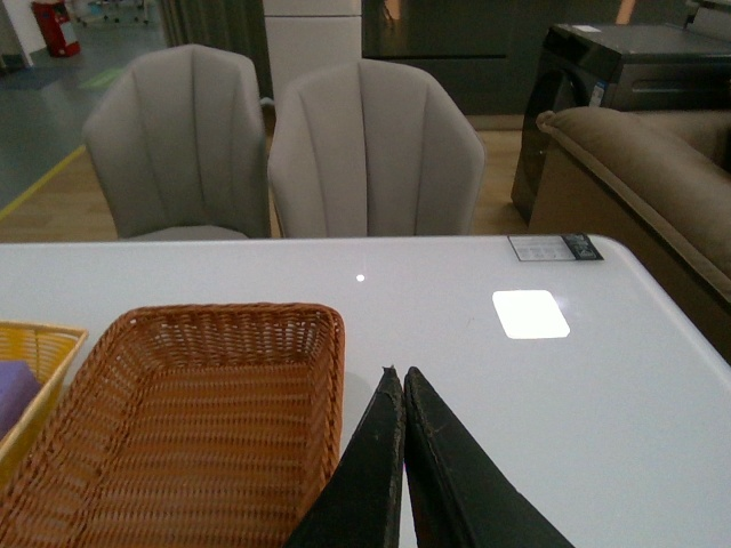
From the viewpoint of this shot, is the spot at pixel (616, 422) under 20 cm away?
No.

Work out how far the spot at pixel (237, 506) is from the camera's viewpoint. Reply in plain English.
The camera's distance to the spot at pixel (237, 506) comes out to 37.6 cm.

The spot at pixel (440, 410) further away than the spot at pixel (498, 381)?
No.

